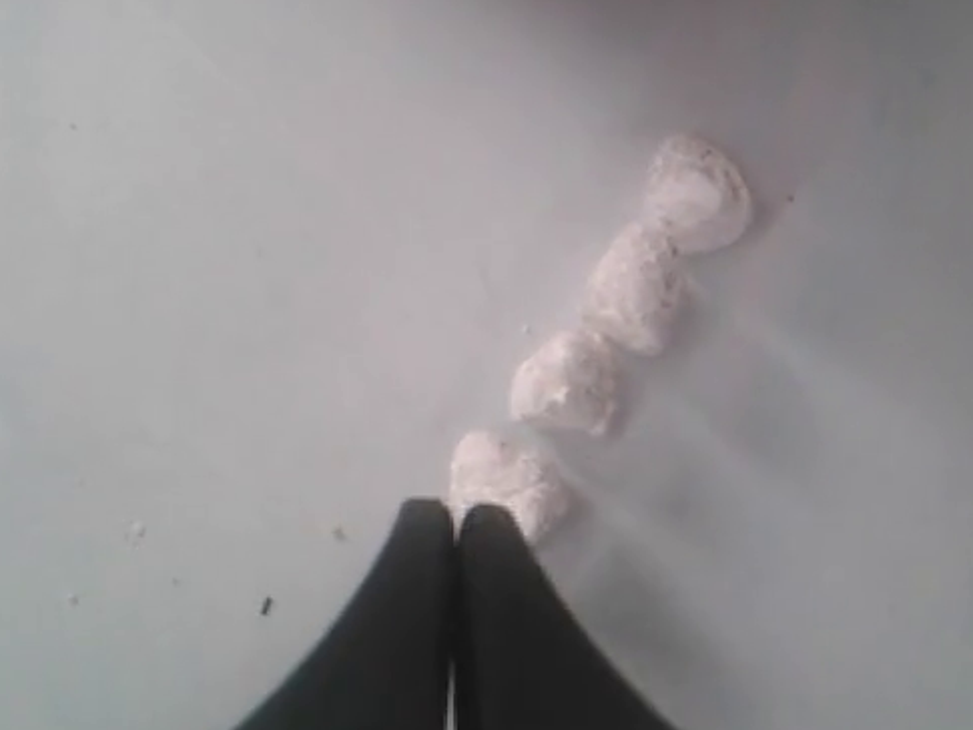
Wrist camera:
1. Please estimate how far the small white crumb at (568, 382) lies ahead of the gripper tips along its pointing axis. Report lengths in metres.
Close to 0.046 m.
2. How far apart sideways are the gripper tips and the small white crumb at (568, 382), and in what direction in metres?
0.019 m right to line up with the small white crumb at (568, 382).
3. on the wrist cam picture how far up or down is the small white crumb at (568, 382) from where the fingers aim
Report lengths in metres.
0.008 m up in the tool frame.
